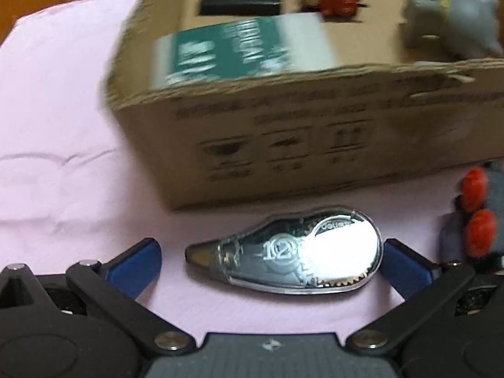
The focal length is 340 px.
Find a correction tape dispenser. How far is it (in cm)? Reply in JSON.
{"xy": [290, 256], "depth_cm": 13.3}
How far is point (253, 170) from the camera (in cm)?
14.1
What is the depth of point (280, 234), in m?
0.138
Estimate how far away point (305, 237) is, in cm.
13.7
